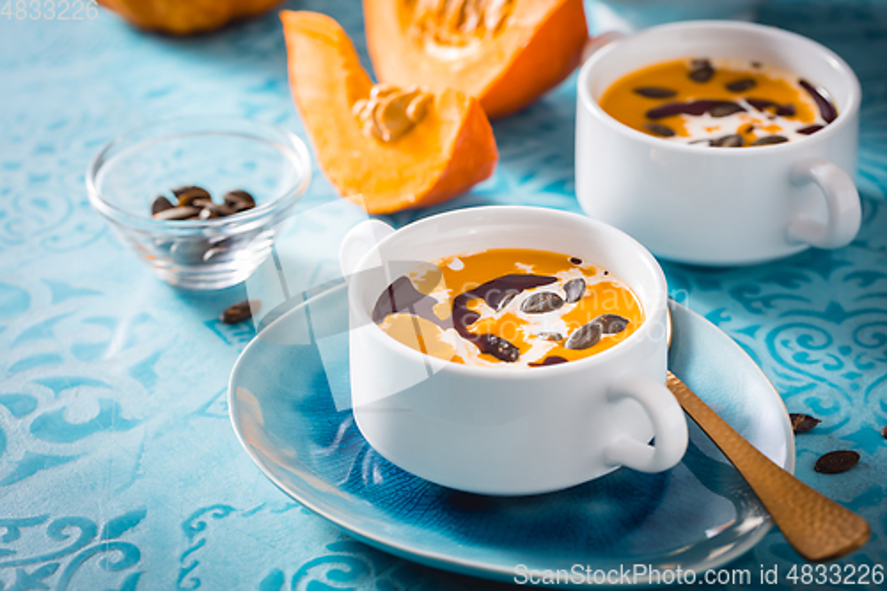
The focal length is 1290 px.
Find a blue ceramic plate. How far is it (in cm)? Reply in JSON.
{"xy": [479, 524], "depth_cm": 42.2}
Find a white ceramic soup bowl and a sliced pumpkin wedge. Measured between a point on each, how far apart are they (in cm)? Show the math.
White ceramic soup bowl: at (511, 400), depth ~ 40.8 cm
Sliced pumpkin wedge: at (382, 125), depth ~ 62.7 cm
Difference across the image ~ 12.6 cm
Depth difference = 62.7 - 40.8 = 21.9 cm
Total distance = sqrt(difference across the image**2 + depth difference**2) = sqrt(12.6**2 + 21.9**2) = 25.3 cm
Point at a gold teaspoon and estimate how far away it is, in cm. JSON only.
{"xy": [781, 490], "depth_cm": 40.8}
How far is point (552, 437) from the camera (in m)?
0.413
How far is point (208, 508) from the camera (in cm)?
46.2
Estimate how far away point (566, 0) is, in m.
0.670
